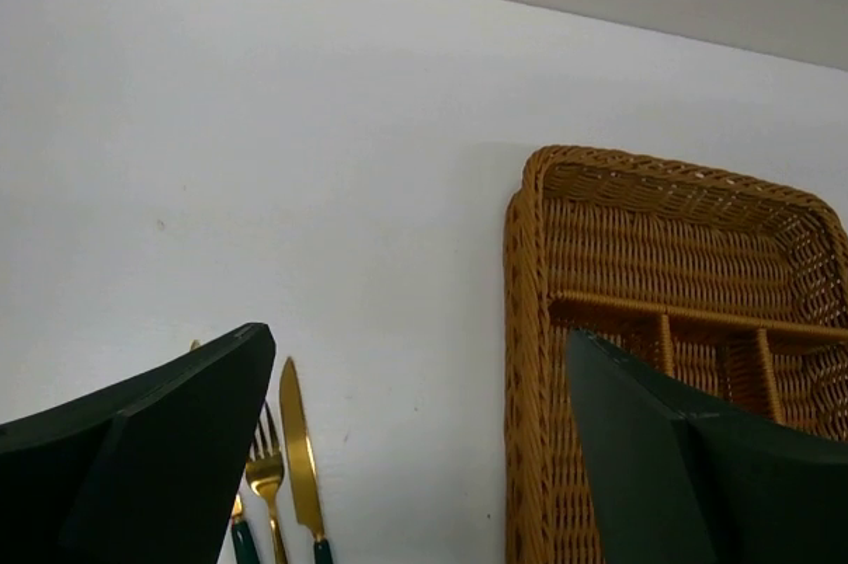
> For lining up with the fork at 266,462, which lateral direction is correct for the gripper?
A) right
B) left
B) left
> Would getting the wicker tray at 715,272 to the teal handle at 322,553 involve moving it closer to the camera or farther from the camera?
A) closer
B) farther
A) closer
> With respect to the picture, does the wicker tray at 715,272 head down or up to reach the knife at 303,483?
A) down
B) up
A) down
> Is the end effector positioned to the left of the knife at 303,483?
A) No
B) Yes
A) No
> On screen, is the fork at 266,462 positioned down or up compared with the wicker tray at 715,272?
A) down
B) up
A) down
